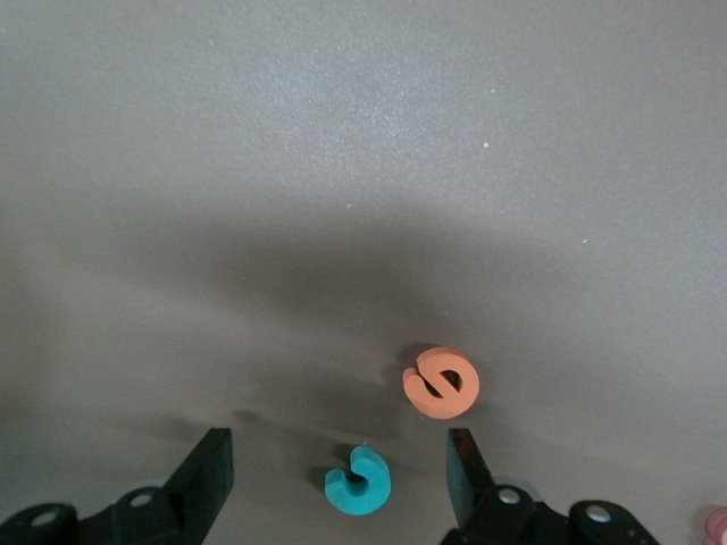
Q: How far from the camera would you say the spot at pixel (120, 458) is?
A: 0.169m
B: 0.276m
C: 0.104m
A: A: 0.169m
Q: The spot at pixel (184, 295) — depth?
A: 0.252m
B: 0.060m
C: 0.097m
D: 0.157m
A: D: 0.157m
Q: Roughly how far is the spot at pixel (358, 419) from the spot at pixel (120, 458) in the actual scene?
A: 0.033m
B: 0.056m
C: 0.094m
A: C: 0.094m
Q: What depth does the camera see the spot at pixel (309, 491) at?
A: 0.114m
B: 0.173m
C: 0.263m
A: B: 0.173m
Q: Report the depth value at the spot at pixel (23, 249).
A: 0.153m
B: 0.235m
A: A: 0.153m
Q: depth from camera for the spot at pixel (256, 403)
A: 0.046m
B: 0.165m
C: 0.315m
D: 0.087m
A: B: 0.165m
